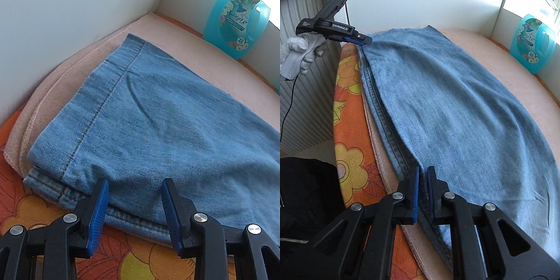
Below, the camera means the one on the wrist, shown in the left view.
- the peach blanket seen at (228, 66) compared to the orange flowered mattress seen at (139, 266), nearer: orange flowered mattress
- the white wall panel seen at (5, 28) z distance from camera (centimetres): 8.6
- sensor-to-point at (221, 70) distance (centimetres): 34.8
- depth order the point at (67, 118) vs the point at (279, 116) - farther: point at (279, 116)
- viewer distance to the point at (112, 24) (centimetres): 27.3
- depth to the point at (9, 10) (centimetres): 7.8
